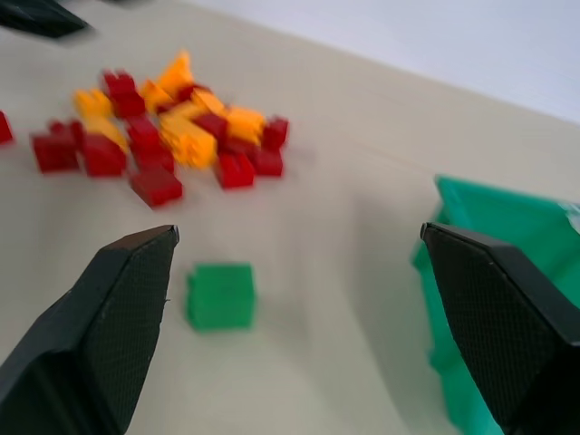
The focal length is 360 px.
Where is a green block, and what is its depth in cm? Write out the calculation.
Location: (220, 294)
Edge pixels: (220, 263), (220, 330)
Size in pixels = 330 - 263 = 67 px
True size ≈ 4.3 cm
Distance from the camera = focal length · true size / size in pixels = 360 · 4.3 / 67 = 23.1 cm
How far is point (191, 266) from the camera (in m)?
0.264
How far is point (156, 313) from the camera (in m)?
0.085
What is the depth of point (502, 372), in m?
0.067
